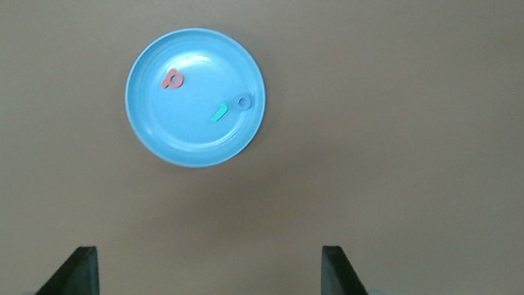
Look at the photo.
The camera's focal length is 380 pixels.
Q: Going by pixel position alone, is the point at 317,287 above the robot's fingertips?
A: no
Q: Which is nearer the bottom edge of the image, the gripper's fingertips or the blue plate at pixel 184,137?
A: the gripper's fingertips
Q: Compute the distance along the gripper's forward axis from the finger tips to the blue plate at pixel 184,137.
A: 399 millimetres
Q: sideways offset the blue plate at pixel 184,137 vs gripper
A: left by 65 millimetres
